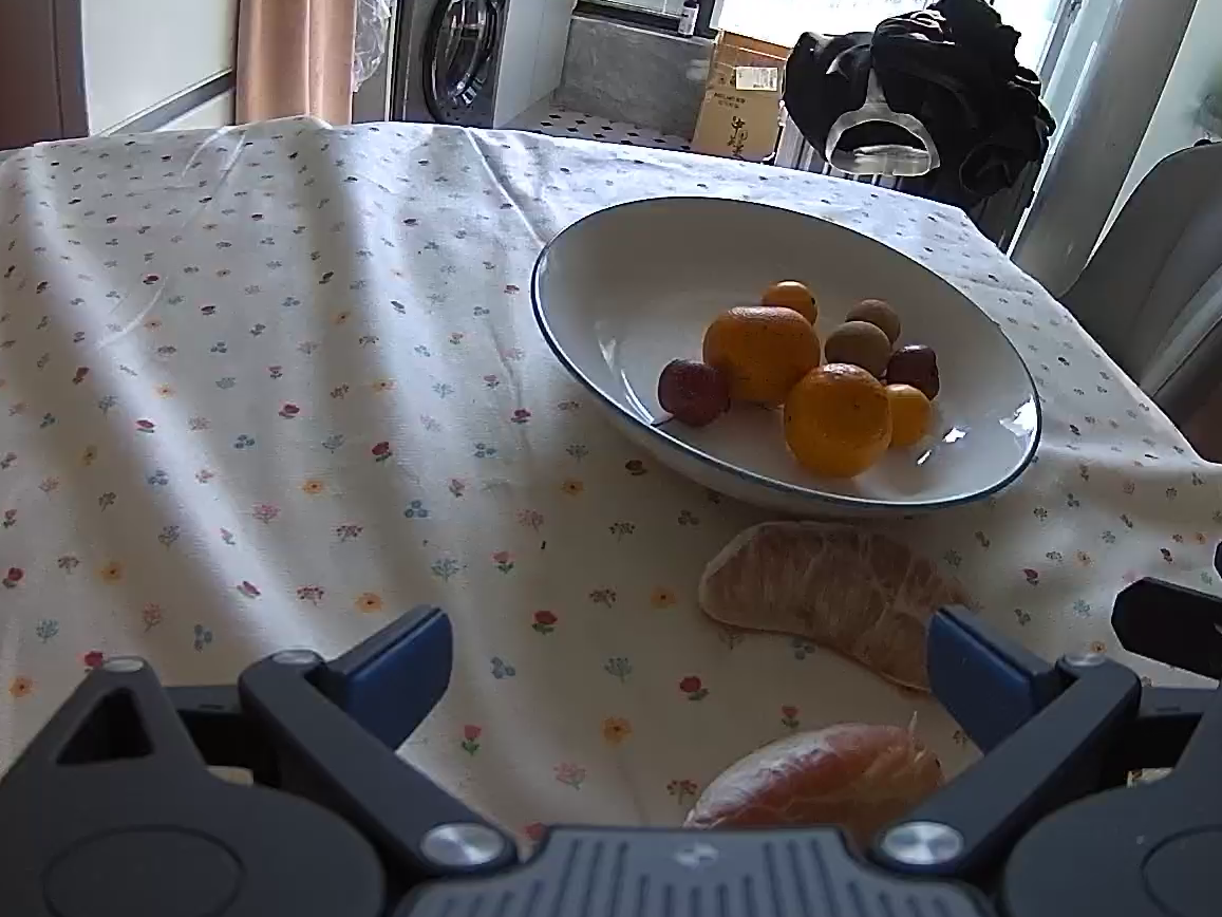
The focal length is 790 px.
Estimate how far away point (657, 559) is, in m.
0.248
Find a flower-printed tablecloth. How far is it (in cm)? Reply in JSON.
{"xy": [174, 379], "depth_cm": 25.6}
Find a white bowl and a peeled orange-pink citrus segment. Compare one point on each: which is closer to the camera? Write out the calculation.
White bowl: at (597, 295), depth ≈ 32.1 cm
Peeled orange-pink citrus segment: at (824, 770), depth ≈ 17.8 cm
Comparison: 17.8 < 32.1
Answer: peeled orange-pink citrus segment
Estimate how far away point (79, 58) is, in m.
0.649
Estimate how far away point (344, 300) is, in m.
0.307
